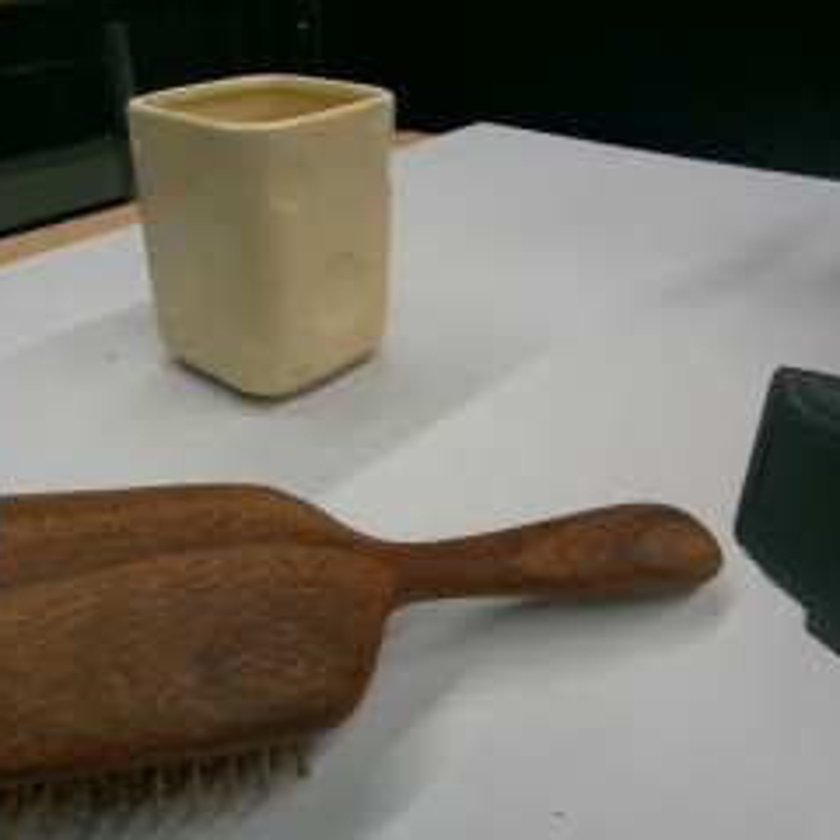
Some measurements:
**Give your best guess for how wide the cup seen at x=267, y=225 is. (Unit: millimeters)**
Around 98 millimeters across.

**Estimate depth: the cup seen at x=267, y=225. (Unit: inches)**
About 10.4 inches.

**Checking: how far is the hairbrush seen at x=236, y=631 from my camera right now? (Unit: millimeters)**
It's about 163 millimeters away.

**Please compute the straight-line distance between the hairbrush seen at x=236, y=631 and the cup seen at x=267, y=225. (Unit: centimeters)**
I'd say 15.1 centimeters.

